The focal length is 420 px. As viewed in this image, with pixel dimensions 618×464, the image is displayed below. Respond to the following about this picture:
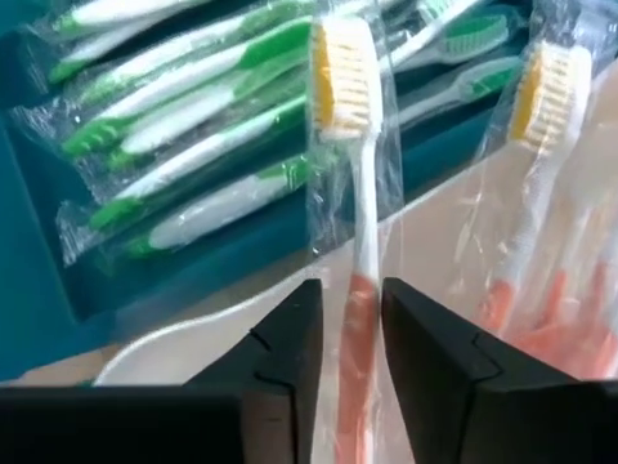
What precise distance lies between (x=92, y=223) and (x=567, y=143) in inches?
6.40

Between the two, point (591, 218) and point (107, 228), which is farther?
point (107, 228)

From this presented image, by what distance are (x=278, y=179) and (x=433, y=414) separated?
0.116 metres

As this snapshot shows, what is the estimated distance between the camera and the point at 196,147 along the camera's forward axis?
0.161m

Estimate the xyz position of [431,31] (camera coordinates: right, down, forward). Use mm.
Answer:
(49, -79, 164)

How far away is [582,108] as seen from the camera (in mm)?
105

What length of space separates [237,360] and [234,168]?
0.114 m

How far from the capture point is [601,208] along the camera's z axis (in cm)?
11.0

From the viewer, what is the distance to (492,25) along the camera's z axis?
0.558ft

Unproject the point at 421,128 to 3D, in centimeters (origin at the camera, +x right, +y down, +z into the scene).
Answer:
(4.6, -4.3, 17.1)

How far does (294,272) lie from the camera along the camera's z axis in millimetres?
172

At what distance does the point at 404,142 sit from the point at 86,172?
13.3 centimetres

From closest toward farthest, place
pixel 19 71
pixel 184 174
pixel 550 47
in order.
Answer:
pixel 550 47, pixel 184 174, pixel 19 71

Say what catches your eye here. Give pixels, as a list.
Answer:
- orange wrapped toothbrush (353, 221)

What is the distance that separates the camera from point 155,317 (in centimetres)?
17.2

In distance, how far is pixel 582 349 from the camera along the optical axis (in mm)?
115

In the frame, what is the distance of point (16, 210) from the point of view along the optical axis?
0.174 m

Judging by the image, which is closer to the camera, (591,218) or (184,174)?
(591,218)
